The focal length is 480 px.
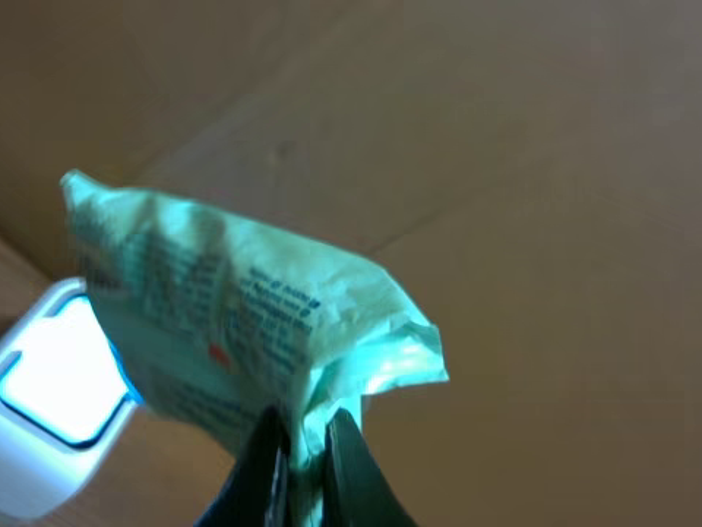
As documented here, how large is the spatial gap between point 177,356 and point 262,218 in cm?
23.5

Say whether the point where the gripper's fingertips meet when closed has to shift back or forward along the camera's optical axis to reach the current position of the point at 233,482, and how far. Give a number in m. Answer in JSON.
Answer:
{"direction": "back", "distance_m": 0.031}

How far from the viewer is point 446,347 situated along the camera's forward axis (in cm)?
39.7

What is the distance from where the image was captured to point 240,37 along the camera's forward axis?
0.918 feet

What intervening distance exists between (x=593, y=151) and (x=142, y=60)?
28.8cm

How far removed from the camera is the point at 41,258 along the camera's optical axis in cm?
36.7

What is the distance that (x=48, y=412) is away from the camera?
0.833 feet

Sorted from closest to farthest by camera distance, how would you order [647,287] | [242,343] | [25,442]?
1. [242,343]
2. [25,442]
3. [647,287]

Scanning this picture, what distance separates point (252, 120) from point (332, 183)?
0.068m

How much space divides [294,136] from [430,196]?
10.0 centimetres

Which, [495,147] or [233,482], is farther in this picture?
[495,147]

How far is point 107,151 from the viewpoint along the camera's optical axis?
1.052 ft

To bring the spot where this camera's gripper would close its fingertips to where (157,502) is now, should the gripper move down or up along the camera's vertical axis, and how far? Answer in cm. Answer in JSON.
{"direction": "down", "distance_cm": 15.2}

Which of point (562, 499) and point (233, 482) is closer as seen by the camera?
point (233, 482)

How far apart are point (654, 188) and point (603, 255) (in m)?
0.053

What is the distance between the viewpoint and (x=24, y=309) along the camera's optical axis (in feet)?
1.105

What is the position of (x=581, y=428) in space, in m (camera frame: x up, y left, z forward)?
(-0.144, -0.200, 0.434)

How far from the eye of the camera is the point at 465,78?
28.8 centimetres

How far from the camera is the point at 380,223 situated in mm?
341

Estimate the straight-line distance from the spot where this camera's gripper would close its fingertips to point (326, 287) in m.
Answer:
0.030

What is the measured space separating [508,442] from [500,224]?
8.94 inches

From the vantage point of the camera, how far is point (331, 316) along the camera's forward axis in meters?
0.089

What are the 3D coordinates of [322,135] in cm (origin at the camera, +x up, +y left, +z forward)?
(8.4, 1.9, 30.9)

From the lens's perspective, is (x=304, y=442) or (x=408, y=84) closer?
(x=304, y=442)

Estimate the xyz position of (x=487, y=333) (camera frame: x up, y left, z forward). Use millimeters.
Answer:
(-55, -107, 387)

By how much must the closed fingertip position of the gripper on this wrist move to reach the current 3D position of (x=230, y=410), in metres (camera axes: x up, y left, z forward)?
(0.000, 0.019, 0.015)

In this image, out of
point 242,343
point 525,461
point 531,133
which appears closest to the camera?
point 242,343
